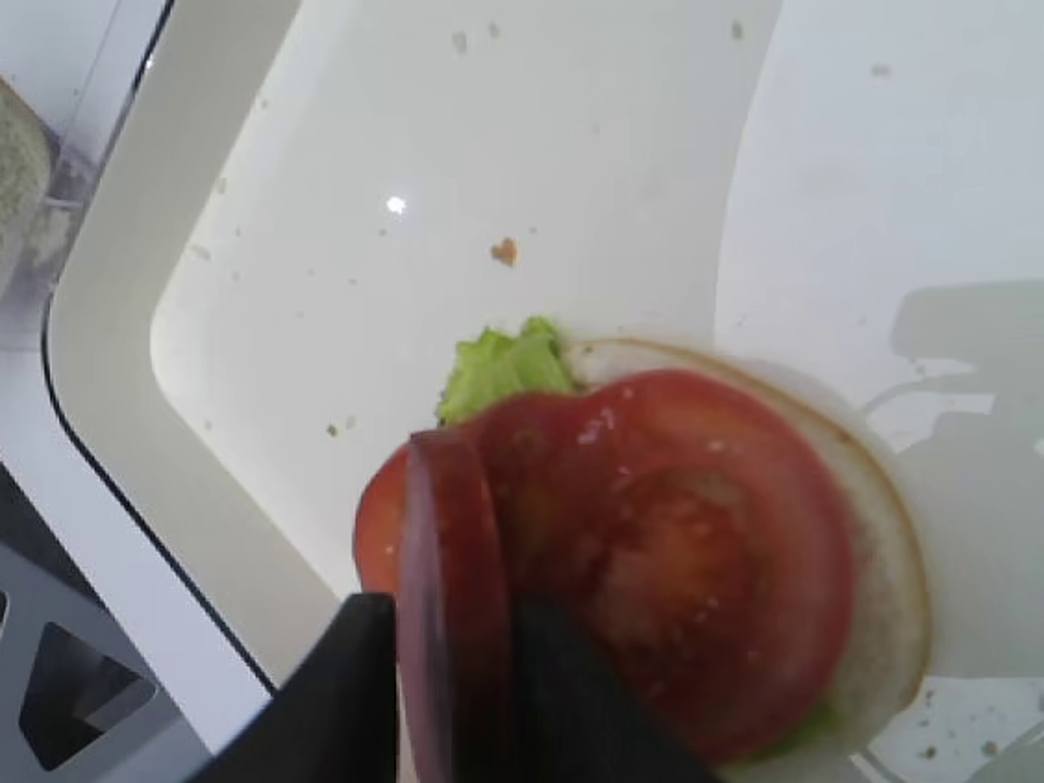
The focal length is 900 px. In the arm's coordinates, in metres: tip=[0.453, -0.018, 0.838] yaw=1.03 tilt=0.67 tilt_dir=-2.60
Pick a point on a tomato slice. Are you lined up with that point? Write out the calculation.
Tomato slice: pixel (663, 504)
Going straight down, the gripper lands at: (577, 603)
Offset right in the picture ≈ 0.013 m
Offset up in the picture ≈ 0.019 m
Picture right, in the arm's axes = (cos(yaw), sin(yaw)) = (cos(1.03), sin(1.03)) = (0.515, 0.857)
Picture up, in the arm's axes = (-sin(yaw), cos(yaw)) = (-0.857, 0.515)
Move = offset right × picture right + offset up × picture up = 0.013 × (0.515, 0.857) + 0.019 × (-0.857, 0.515) = (-0.010, 0.021) m
Goal = tip + move = (0.453, -0.018) + (-0.010, 0.021) = (0.443, 0.003) m
Distance to move = √((-0.010)² + 0.021²) = 0.023 m
Lined up (within 0.02 m)? 0.023 ≥ 0.02, so no
